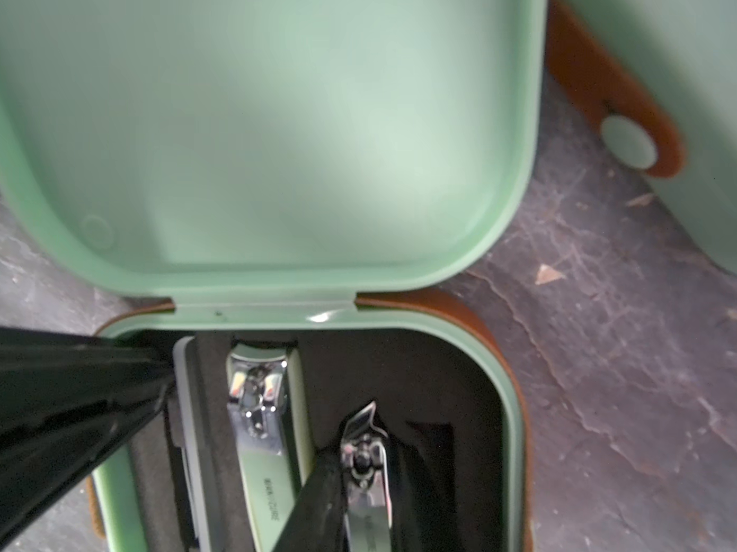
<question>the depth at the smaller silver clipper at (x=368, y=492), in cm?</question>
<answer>8.9 centimeters.</answer>
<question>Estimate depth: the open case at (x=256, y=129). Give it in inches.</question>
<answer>2.7 inches.</answer>
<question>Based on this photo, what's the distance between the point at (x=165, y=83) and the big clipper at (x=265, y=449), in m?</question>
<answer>0.079 meters.</answer>
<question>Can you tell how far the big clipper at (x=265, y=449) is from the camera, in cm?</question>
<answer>8.9 centimeters.</answer>
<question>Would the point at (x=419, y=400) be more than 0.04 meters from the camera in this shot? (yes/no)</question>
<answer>Yes.</answer>
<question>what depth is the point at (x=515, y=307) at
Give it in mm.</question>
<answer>83 millimeters.</answer>
